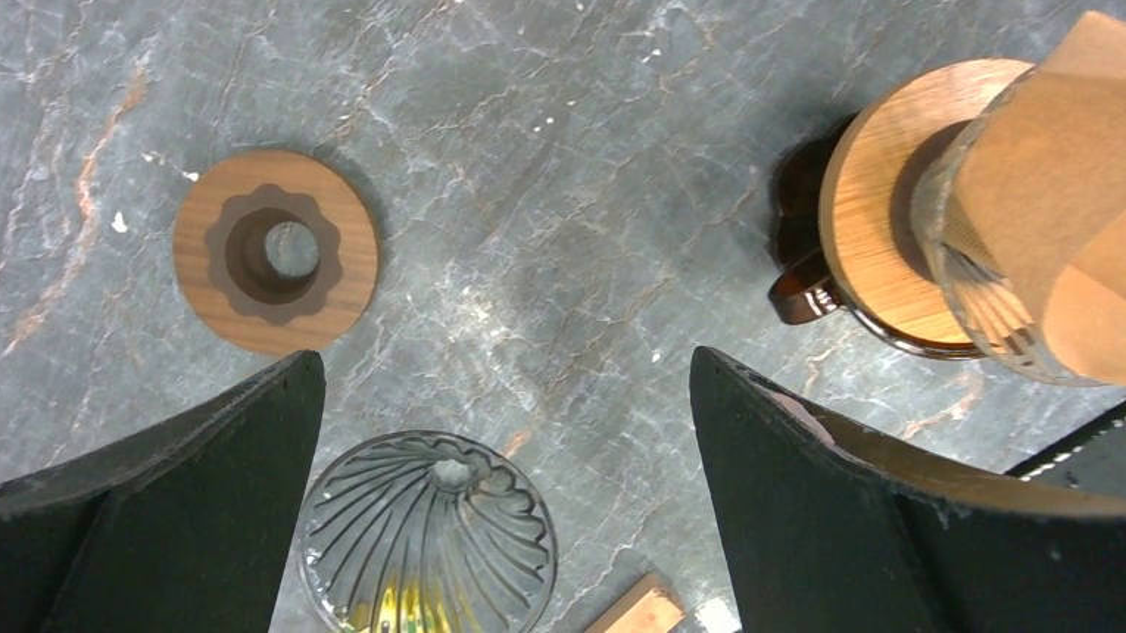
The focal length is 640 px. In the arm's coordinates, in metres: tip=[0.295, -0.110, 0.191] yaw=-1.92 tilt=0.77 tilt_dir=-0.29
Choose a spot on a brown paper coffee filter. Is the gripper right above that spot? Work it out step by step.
Brown paper coffee filter: at (1036, 199)
Where the gripper would land: (527, 276)
Error right in the picture ≈ 0.131 m
Error up in the picture ≈ 0.037 m
Picture right, in the arm's axes = (cos(yaw), sin(yaw)) = (cos(-1.92), sin(-1.92)) = (-0.342, -0.940)
Picture up, in the arm's axes = (-sin(yaw), cos(yaw)) = (0.940, -0.342)
Move = error right · picture right + error up · picture up = 0.131 · (-0.342, -0.940) + 0.037 · (0.940, -0.342) = (-0.010, -0.136) m
Goal = tip + move = (0.295, -0.110) + (-0.010, -0.136) = (0.285, -0.246) m
Distance to move = √((-0.010)² + (-0.136)²) = 0.136 m
Lined up (within 0.02 m)? 0.136 ≥ 0.02, so no
